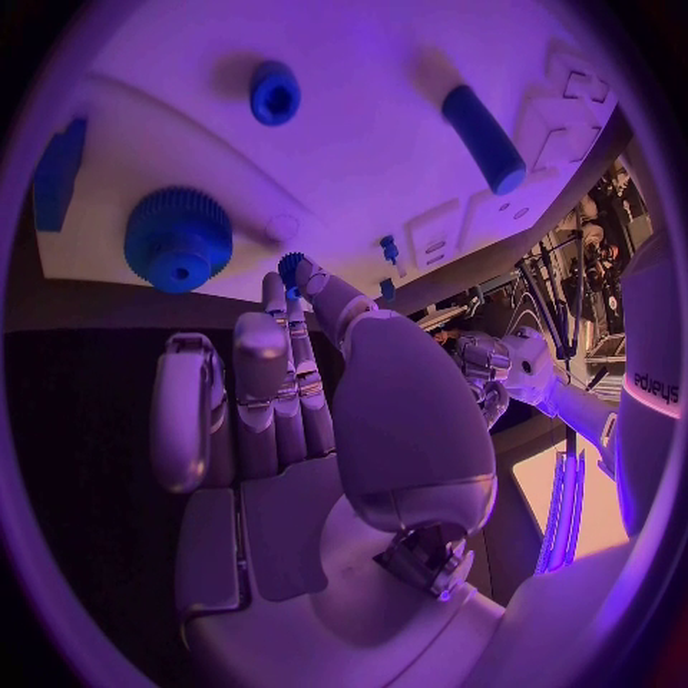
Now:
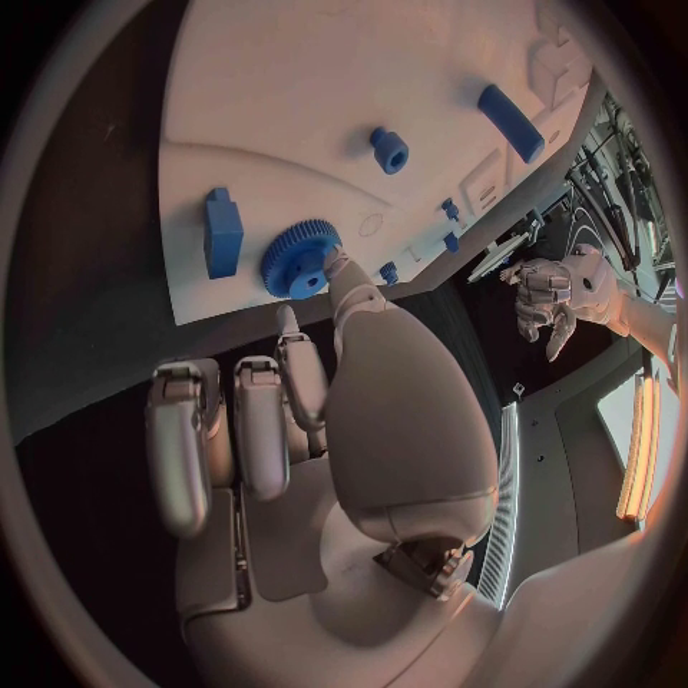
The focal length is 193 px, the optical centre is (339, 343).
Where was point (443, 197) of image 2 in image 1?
[383, 230]
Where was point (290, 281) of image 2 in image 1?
[149, 262]
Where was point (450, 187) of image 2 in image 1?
[393, 221]
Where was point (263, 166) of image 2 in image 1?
[127, 96]
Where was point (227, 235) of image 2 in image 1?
moved
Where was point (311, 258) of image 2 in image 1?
[180, 240]
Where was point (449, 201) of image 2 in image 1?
[390, 239]
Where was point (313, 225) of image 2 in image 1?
[189, 197]
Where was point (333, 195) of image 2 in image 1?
[220, 163]
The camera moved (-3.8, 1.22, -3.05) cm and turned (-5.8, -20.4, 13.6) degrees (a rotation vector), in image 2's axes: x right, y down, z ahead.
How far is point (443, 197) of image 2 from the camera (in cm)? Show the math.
Same point in image 1: (383, 230)
Lens distortion: too large to triangulate
Depth by eye ~ 15.4 cm
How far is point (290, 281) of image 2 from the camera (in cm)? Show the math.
Same point in image 1: (149, 262)
Lens distortion: too large to triangulate
Depth by eye ~ 12.0 cm
